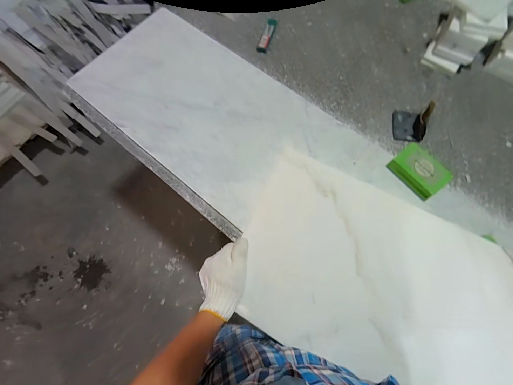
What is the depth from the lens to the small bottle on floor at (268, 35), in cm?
59.4
